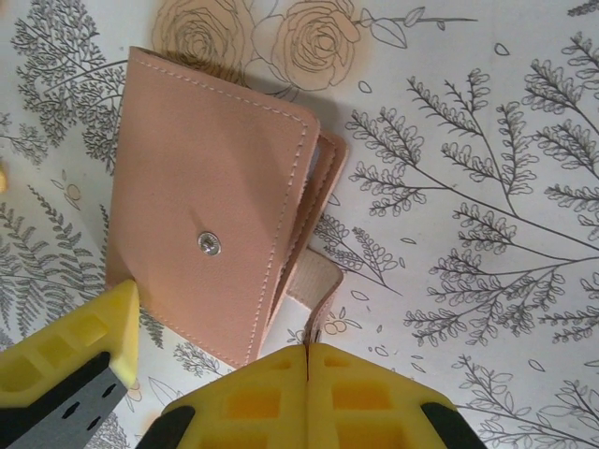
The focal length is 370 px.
**Question:** How much is the width of the card holder @ (226, 182), in cm? Leave out the unit.
**Answer:** 7.6

**Question:** What distance is the card holder @ (226, 182) from the camera at, in cm? Leave out the unit.
**Answer:** 11.6

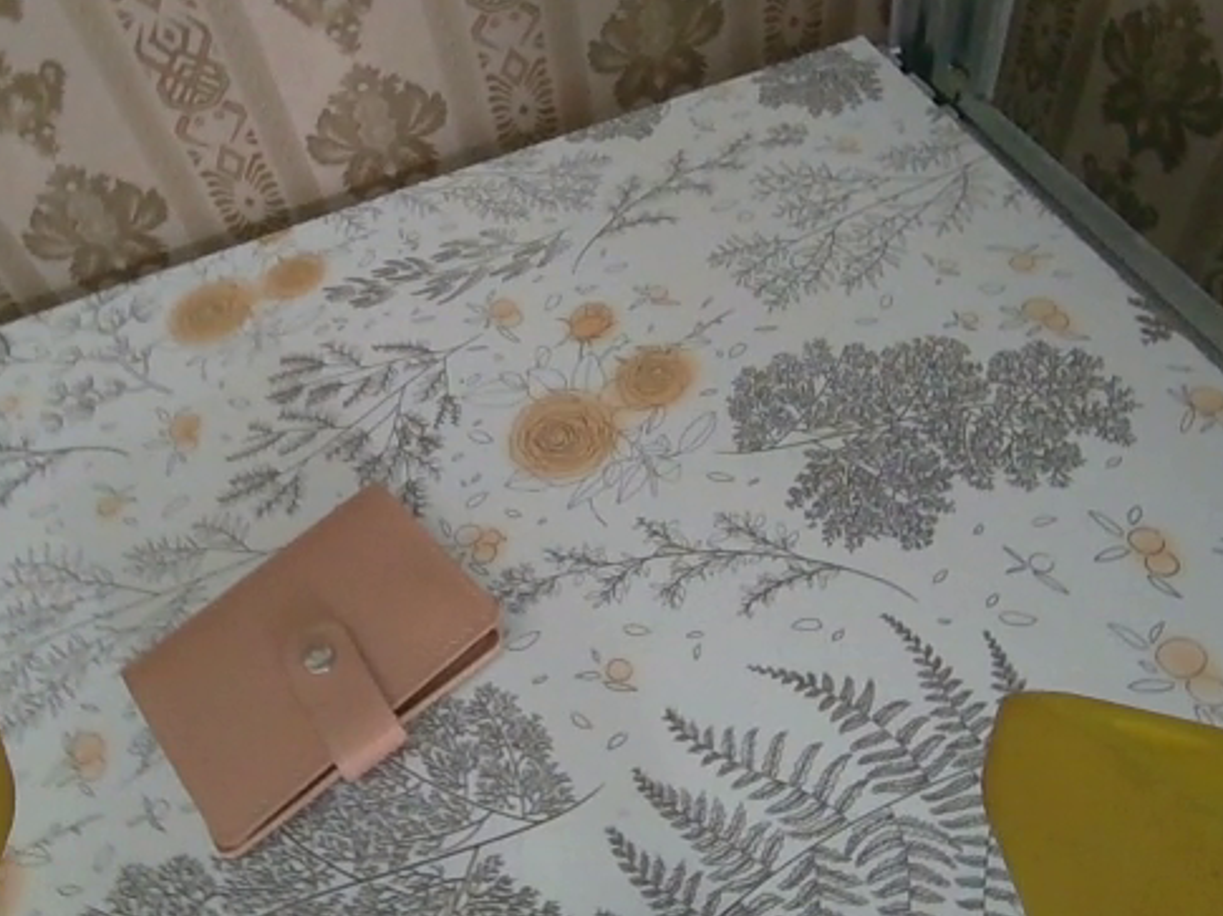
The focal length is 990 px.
**Question:** What distance is the card holder @ (291, 685) from the camera at, in cm? Leave out the unit.
**Answer:** 29.9

